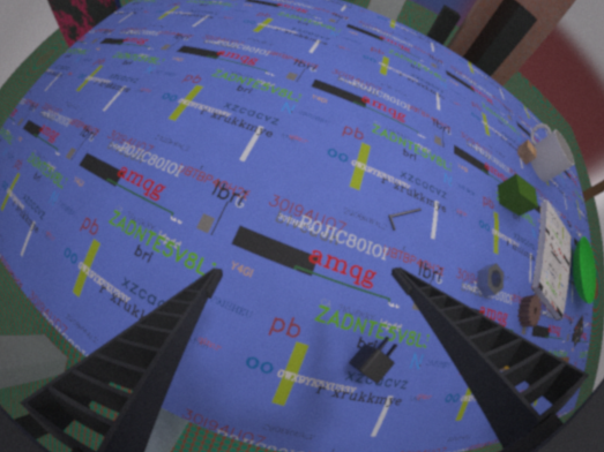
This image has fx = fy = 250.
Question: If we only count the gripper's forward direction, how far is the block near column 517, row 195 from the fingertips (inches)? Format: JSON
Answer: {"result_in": 5.7}

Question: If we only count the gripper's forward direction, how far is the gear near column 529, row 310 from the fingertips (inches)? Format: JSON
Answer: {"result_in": 2.4}

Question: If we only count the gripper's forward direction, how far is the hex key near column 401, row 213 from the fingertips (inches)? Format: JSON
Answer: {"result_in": 5.6}

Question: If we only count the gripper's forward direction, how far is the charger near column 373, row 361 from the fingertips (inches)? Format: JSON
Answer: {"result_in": 1.0}

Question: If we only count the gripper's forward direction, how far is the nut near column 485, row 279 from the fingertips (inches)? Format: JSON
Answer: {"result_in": 3.6}

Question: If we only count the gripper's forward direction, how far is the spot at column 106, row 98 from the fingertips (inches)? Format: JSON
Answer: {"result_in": 7.8}

